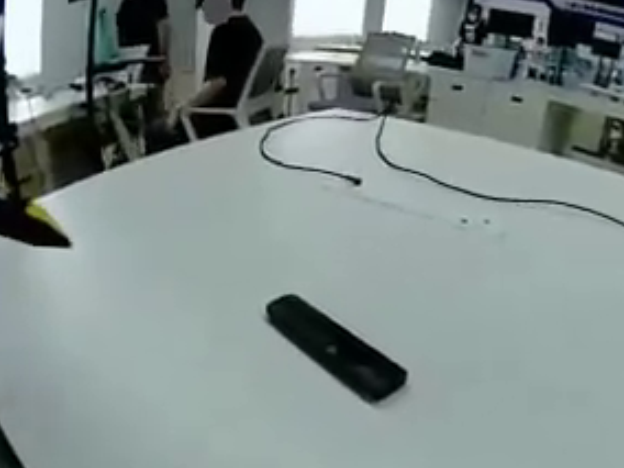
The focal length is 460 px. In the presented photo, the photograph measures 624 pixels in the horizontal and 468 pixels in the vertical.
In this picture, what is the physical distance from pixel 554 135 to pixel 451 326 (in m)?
2.847

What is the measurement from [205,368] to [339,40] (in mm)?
6057

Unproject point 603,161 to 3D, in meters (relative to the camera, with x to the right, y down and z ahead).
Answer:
(2.630, -0.780, 3.682)

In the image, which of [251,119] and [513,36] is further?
[513,36]

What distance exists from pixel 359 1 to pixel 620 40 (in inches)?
136.37

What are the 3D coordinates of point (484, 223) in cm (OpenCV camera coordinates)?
(24.3, -1.9, 62.9)

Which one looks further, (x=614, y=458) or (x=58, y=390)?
(x=58, y=390)

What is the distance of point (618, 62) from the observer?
4446 millimetres

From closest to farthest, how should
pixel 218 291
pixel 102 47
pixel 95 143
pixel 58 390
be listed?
pixel 58 390 → pixel 218 291 → pixel 102 47 → pixel 95 143

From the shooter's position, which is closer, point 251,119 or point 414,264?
point 414,264

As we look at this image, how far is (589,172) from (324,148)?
59.8 centimetres

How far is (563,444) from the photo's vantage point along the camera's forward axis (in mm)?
270

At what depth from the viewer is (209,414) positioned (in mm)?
326

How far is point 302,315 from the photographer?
1.349 ft

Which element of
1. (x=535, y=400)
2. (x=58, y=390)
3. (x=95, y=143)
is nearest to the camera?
(x=535, y=400)

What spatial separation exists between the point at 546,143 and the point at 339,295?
2638mm

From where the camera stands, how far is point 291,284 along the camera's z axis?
0.484 meters

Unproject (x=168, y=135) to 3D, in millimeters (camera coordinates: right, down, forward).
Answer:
(-772, -524, 2327)

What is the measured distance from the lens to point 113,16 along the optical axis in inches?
72.66

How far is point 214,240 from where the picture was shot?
0.587m

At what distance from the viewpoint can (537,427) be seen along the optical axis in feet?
0.950

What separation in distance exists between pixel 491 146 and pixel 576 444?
0.899 m

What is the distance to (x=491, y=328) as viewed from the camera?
0.405m
